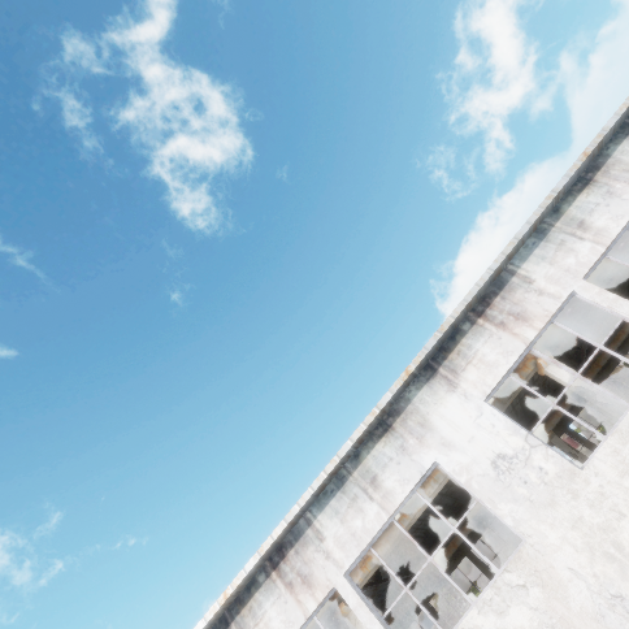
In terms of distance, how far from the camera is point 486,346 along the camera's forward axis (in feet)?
35.6

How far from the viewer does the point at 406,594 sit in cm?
2459

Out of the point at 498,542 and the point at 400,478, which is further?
the point at 498,542

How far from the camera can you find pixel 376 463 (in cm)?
1094

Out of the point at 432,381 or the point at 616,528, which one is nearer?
the point at 616,528

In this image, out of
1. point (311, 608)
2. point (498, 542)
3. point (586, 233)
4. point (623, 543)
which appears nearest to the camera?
point (623, 543)

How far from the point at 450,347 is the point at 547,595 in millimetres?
6107

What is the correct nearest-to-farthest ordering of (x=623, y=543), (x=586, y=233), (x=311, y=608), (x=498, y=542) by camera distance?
(x=623, y=543) → (x=311, y=608) → (x=586, y=233) → (x=498, y=542)

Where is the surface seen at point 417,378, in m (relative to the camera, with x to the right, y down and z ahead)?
(2.98, 1.86, 11.42)

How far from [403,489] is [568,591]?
403 cm

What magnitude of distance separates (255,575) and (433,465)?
5852 mm

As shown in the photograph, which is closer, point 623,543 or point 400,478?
point 623,543

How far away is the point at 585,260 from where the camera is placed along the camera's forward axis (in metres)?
10.6

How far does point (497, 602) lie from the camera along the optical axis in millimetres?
8265

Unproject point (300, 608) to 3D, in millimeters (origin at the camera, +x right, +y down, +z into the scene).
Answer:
(-305, 7611, 10223)

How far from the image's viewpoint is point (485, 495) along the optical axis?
9283mm

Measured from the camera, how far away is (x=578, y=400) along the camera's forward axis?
24.6 m

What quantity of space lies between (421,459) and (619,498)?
434cm

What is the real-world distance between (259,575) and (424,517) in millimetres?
12883

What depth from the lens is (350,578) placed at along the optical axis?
33.1 ft

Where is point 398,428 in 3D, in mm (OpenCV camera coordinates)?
(2362, 3165, 11069)

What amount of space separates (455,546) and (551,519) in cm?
1621

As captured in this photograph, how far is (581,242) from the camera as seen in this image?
427 inches
